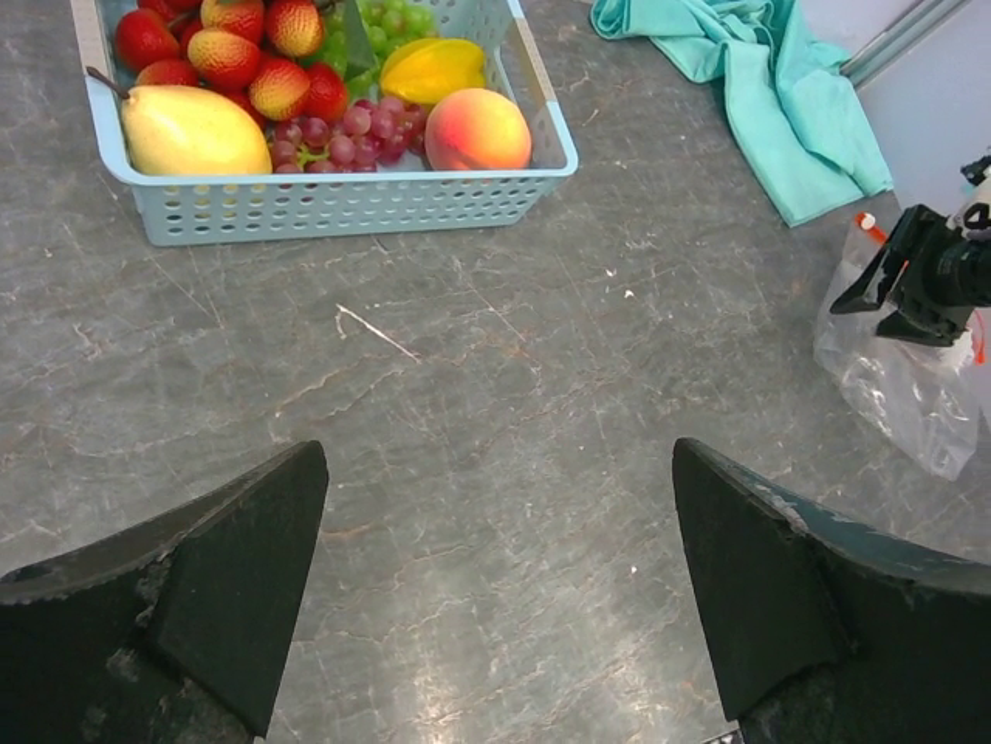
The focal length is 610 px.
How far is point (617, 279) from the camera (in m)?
0.533
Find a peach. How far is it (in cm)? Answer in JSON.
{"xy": [476, 127], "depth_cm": 42.0}
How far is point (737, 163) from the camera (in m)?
0.671
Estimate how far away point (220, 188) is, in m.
0.332
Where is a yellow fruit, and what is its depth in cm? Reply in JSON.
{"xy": [183, 130], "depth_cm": 32.7}
